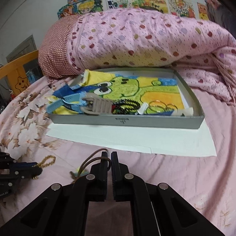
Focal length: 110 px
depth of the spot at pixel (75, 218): 3.4 cm
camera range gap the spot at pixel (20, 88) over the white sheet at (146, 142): 22.7 cm
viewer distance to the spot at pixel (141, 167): 15.2 cm
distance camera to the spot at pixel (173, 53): 25.7 cm
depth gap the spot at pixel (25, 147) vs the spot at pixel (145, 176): 5.2 cm
